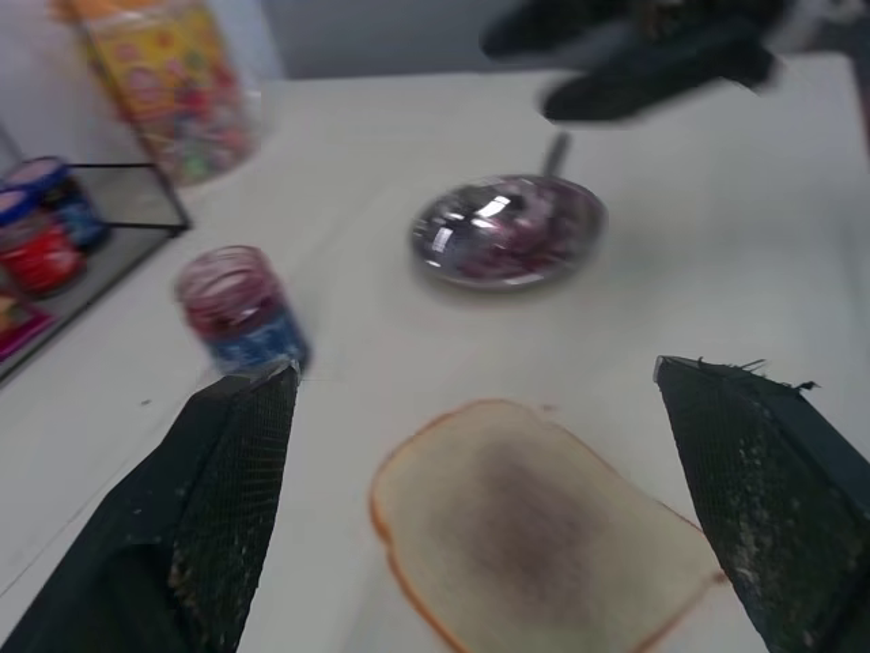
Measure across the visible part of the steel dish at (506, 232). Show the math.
Physical size ≈ 13.7 cm
Endpoints: (410, 239), (604, 225)
Size in pixels = √((604 - 410)² + (239 - 225)²) = 195 px
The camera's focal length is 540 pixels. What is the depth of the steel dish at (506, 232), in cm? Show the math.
Distance from the camera = focal length × physical size / size in pixels = 540 × 13.7 / 195 = 37.9 cm
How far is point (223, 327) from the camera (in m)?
0.30
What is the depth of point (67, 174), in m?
0.51
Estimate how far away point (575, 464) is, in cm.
25.9
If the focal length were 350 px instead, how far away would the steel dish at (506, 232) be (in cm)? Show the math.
Distance from the camera = focal length × physical size / size in pixels = 350 × 13.7 / 195 = 24.6 cm
